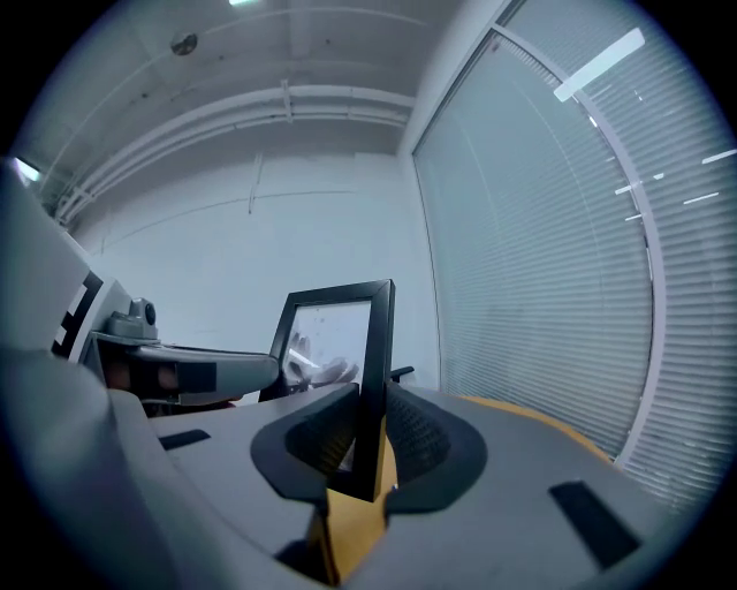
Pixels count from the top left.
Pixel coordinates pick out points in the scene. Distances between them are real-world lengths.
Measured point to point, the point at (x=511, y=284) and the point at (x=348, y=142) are 2.2 metres apart.
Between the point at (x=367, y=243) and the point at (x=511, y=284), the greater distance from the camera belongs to the point at (x=367, y=243).
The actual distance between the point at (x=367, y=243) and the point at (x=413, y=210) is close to 0.5 metres.
